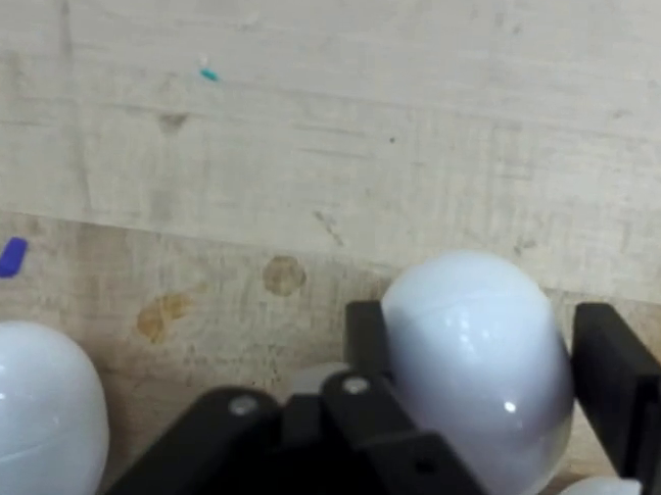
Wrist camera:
1. does the surface at x=392, y=93 exceed 9cm in distance from the camera
Yep.
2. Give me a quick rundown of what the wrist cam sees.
A black gripper is at the bottom of the frame with a glossy white egg-shaped object between its jaws. More white rounded objects are partly visible along the lower edge. They're on a pale, stained wooden surface with a couple of small coloured bits on it.
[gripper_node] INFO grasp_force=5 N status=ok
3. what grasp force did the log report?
5 N
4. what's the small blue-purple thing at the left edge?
It's a small flat scrap or piece of blue-purple material, can't tell exactly what.
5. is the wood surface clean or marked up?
It's marked up, with brownish stains and scuffs.
6. Judging from the image, how far is the surface at x=586, y=276 from the white egg at x=480, y=379?
Around 8.6cm, point to point.
7. How far is the white egg at x=480, y=379 from me, looking through this camera?
Maybe 14.8cm.
